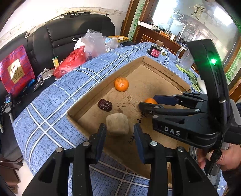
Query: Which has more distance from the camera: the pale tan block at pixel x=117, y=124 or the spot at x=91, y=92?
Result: The spot at x=91, y=92, I'd say.
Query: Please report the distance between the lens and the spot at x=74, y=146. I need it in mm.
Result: It's 118 mm away.
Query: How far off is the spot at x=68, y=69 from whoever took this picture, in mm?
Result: Estimated at 509 mm.
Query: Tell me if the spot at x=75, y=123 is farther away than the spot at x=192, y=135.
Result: Yes
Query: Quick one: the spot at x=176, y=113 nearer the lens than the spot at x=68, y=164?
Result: No
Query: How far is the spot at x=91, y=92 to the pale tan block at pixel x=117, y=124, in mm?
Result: approx 69 mm
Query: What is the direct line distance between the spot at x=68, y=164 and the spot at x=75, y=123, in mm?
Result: ~63 mm
